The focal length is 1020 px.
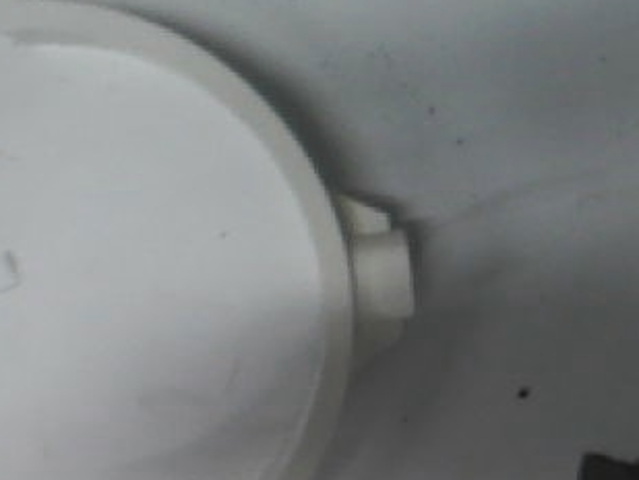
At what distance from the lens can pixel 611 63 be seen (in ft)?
0.706

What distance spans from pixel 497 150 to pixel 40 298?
0.330 ft

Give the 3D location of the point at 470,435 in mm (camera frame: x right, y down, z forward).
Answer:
(32, 41, 216)

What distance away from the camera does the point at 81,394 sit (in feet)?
0.698

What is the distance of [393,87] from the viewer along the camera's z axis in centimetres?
21.4

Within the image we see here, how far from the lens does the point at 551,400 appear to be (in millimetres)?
217

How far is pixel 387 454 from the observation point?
216 mm

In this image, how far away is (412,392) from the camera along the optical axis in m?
0.216

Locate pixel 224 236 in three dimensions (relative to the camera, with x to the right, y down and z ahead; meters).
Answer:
(-0.020, -0.001, 0.213)

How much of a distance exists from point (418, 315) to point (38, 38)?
98 millimetres

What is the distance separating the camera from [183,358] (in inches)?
8.40

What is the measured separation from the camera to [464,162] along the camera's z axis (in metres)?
0.215

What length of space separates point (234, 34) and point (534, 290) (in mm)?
82

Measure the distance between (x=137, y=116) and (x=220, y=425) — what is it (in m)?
0.067

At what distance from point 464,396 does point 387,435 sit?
1.8cm

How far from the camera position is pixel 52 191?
212mm

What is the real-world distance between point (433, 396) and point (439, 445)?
1.1 cm

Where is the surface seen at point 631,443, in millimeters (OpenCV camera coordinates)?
(66, 43, 218)
